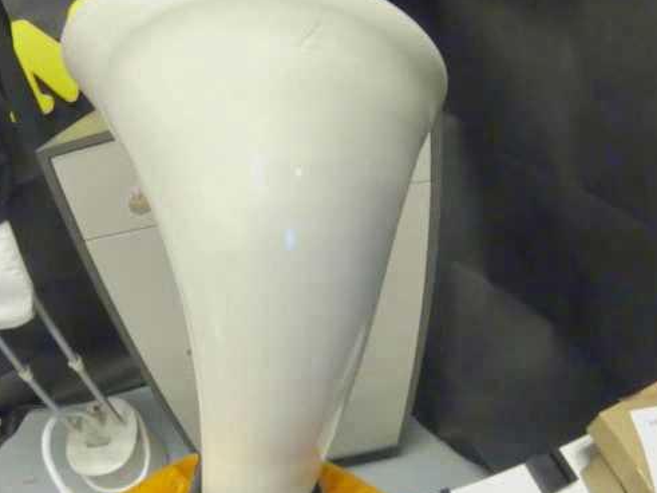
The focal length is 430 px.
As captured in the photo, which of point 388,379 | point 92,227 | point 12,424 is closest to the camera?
point 92,227

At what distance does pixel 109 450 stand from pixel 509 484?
0.320m

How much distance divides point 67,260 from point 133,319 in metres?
0.102

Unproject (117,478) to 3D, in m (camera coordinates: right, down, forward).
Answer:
(-0.177, 0.230, 0.288)

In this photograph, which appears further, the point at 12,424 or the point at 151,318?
the point at 12,424

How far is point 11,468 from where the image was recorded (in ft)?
1.080

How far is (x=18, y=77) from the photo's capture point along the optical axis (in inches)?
8.35

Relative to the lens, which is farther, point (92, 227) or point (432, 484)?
point (432, 484)

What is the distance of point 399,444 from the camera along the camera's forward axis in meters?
0.354

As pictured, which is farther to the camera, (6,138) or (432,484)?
(432,484)

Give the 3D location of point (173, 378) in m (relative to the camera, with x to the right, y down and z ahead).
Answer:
(-0.105, 0.103, 0.269)

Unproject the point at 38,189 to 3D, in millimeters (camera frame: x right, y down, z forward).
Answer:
(-201, -53, 253)

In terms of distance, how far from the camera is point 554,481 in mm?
158

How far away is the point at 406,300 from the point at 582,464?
5.75 inches

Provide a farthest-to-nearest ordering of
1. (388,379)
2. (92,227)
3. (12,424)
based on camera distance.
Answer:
1. (12,424)
2. (388,379)
3. (92,227)

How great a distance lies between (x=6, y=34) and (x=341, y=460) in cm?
46.7

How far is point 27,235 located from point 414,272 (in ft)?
0.886

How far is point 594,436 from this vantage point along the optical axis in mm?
147

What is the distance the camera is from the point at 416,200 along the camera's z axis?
20.3 centimetres

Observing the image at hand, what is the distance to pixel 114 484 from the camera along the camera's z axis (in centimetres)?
29.0

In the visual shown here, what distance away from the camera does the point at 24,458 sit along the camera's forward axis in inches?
13.55

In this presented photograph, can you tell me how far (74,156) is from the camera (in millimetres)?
191

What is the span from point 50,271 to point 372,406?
27.3cm
